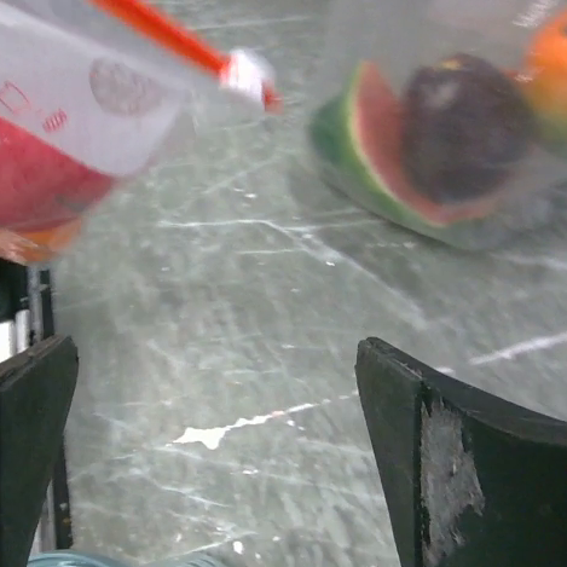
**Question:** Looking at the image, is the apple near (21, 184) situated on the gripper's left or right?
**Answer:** left

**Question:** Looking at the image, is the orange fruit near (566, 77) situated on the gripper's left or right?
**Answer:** right

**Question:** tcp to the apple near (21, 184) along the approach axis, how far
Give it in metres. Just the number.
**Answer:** 0.080

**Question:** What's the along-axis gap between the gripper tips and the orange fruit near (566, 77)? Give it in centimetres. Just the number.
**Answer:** 16.4

